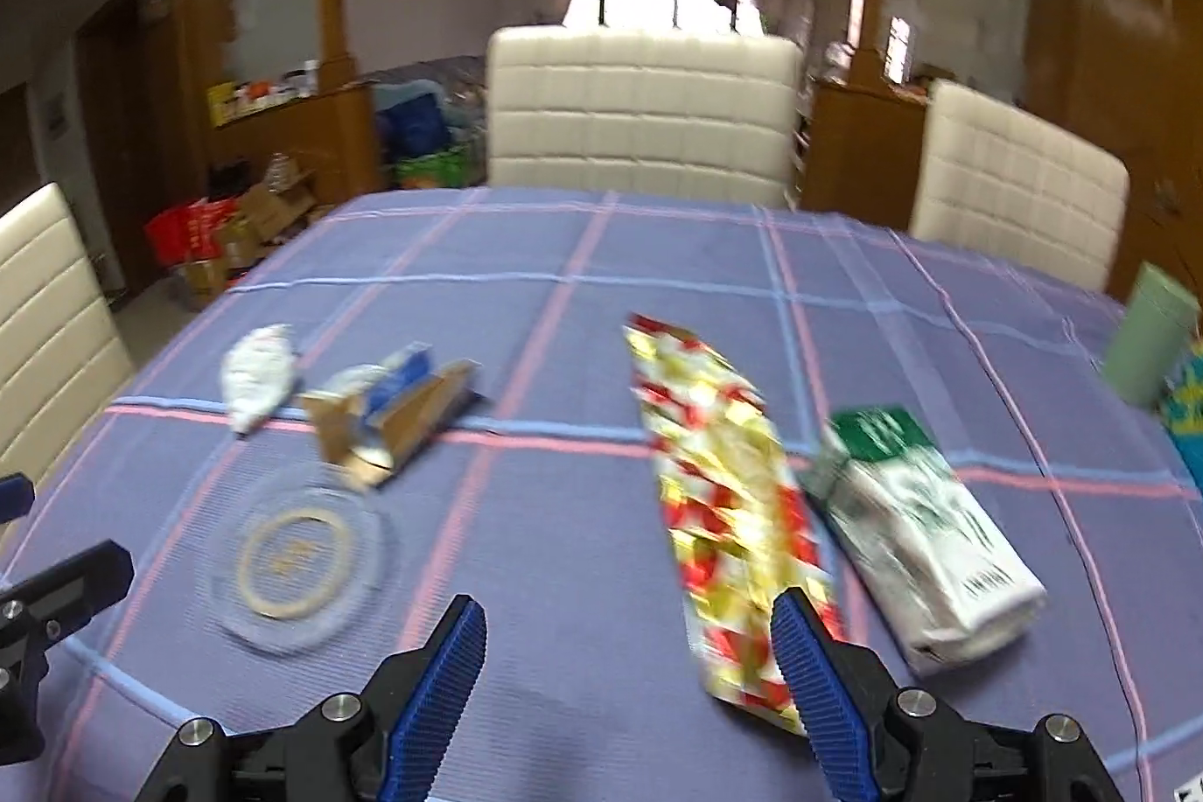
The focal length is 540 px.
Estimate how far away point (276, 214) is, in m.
1.725
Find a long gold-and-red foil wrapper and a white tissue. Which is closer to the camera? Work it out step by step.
Long gold-and-red foil wrapper: at (732, 499), depth ≈ 21.1 cm
White tissue: at (261, 369), depth ≈ 25.1 cm
Compare the depths: 21.1 < 25.1
Closer to the camera: long gold-and-red foil wrapper
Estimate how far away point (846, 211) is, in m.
1.658
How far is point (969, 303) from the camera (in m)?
0.389
